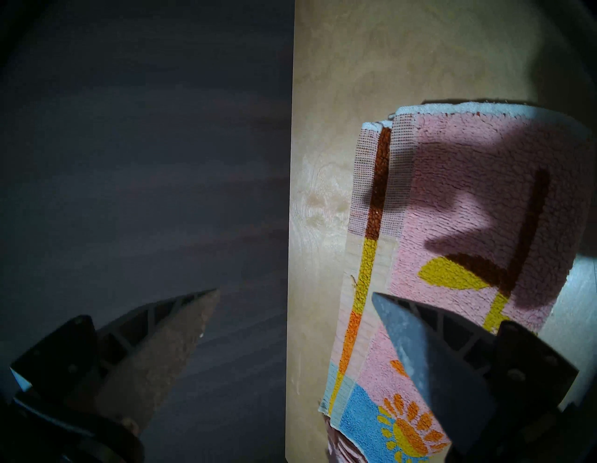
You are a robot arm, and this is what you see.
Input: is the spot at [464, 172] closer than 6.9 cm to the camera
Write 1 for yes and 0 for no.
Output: 0
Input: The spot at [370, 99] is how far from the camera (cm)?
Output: about 18.8 cm
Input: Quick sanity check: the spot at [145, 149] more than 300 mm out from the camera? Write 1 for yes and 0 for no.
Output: 1
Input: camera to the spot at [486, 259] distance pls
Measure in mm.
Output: about 113 mm
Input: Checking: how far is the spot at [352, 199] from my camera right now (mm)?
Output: about 185 mm
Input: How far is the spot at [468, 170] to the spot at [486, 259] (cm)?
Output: about 5.0 cm
